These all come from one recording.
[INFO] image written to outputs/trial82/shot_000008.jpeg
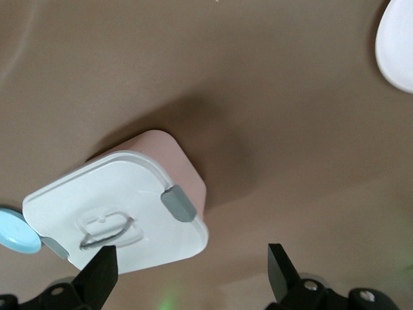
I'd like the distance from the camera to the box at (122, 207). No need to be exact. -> Looking through the camera, the box at (122, 207) is about 0.43 m away.
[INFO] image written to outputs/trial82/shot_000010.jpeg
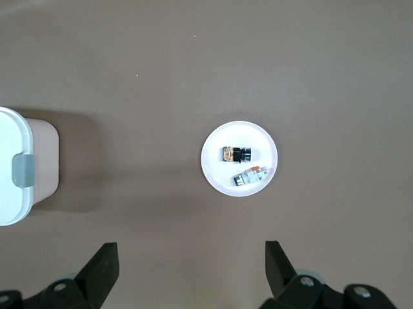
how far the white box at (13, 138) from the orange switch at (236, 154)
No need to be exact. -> The distance separating the white box at (13, 138) and the orange switch at (236, 154) is roughly 0.46 m.
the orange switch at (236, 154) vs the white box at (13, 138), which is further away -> Between the orange switch at (236, 154) and the white box at (13, 138), the more distant from the lens is the orange switch.
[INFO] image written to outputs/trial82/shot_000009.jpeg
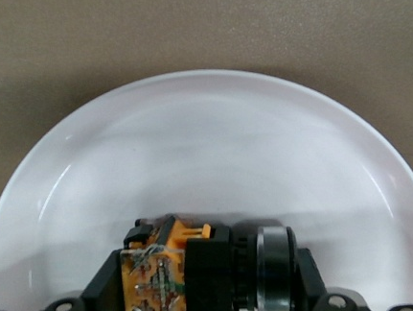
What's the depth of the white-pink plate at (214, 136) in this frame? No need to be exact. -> The camera is separated from the white-pink plate at (214, 136) by 0.15 m.
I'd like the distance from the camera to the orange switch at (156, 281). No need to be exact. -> The orange switch at (156, 281) is at a depth of 0.14 m.
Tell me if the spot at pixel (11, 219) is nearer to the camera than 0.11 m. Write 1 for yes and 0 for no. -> 0
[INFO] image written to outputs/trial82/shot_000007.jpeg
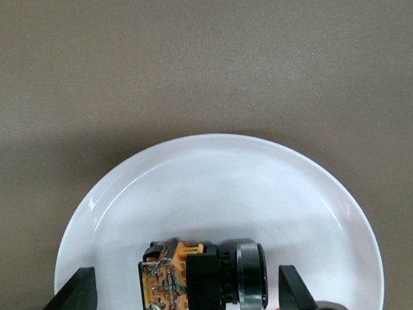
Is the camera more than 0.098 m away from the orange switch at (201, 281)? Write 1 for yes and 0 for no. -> 1
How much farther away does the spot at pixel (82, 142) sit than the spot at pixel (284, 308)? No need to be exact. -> Relative to the camera, the spot at pixel (82, 142) is deeper than the spot at pixel (284, 308) by 0.04 m.
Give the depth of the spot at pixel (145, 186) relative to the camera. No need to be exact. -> The camera sees the spot at pixel (145, 186) at a depth of 0.18 m.
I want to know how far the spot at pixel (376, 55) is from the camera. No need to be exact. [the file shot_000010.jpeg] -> The distance from the camera to the spot at pixel (376, 55) is 0.59 m.
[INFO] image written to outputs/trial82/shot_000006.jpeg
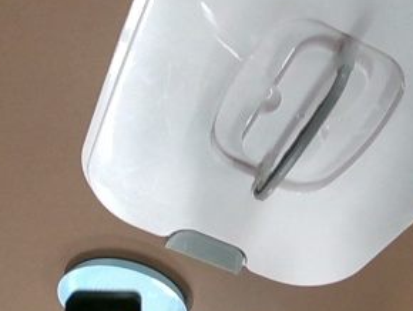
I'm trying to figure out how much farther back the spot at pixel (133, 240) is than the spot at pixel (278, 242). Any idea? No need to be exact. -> Along the depth axis, the spot at pixel (133, 240) lies beyond the spot at pixel (278, 242) by 0.28 m.
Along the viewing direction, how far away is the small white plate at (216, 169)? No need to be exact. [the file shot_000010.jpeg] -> Judging by eye, the small white plate at (216, 169) is 0.62 m from the camera.
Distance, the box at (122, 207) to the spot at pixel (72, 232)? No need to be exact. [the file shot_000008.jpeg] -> Taking depth into account, the box at (122, 207) and the spot at pixel (72, 232) are 0.14 m apart.
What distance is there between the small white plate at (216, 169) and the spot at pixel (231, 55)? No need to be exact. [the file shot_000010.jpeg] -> The actual distance between the small white plate at (216, 169) and the spot at pixel (231, 55) is close to 0.28 m.
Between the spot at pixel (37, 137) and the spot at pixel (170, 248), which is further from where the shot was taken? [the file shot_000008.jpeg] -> Seen from the camera, of the spot at pixel (170, 248) and the spot at pixel (37, 137) the further one is the spot at pixel (37, 137).
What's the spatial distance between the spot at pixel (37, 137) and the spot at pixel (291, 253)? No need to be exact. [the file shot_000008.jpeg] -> In the real scene, the spot at pixel (37, 137) and the spot at pixel (291, 253) are separated by 0.66 m, point to point.
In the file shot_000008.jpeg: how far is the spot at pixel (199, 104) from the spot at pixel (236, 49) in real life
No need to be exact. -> The distance of the spot at pixel (236, 49) from the spot at pixel (199, 104) is about 0.11 m.
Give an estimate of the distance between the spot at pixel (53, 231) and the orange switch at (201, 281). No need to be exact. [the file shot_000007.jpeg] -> The orange switch at (201, 281) lies at a distance from the spot at pixel (53, 231) of about 0.10 m.
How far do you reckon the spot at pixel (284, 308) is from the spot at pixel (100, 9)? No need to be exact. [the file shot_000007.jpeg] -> Straight-line distance, the spot at pixel (284, 308) to the spot at pixel (100, 9): 0.18 m.
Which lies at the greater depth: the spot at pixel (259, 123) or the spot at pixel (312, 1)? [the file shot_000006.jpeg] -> Given the spot at pixel (259, 123) and the spot at pixel (312, 1), the farther one from the lens is the spot at pixel (259, 123).
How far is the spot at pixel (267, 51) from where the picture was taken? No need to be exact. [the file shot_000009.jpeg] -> From where the picture was taken, the spot at pixel (267, 51) is about 0.15 m away.
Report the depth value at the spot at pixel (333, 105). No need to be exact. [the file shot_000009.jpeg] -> The scene depth at the spot at pixel (333, 105) is 0.14 m.
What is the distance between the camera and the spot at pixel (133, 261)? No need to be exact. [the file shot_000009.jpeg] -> The spot at pixel (133, 261) has a depth from the camera of 0.15 m.
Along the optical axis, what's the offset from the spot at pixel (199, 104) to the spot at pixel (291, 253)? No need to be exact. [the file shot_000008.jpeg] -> Along the optical axis, the spot at pixel (291, 253) is offset behind the spot at pixel (199, 104) by 0.16 m.
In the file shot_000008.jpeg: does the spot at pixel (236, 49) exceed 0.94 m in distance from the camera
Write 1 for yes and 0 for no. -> 0
